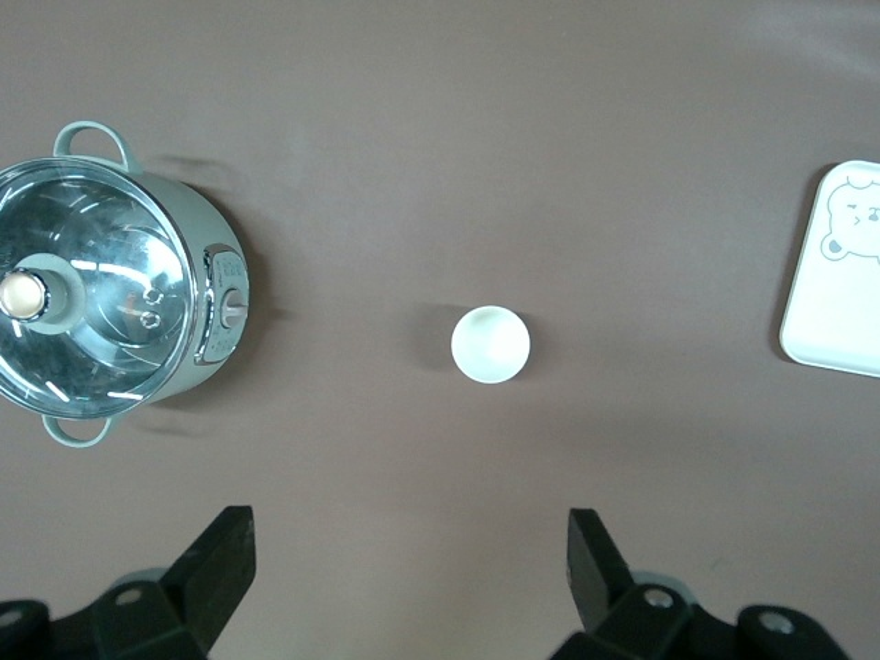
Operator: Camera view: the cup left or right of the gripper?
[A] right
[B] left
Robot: A
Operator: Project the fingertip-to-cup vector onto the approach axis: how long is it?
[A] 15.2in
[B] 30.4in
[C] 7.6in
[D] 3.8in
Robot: A
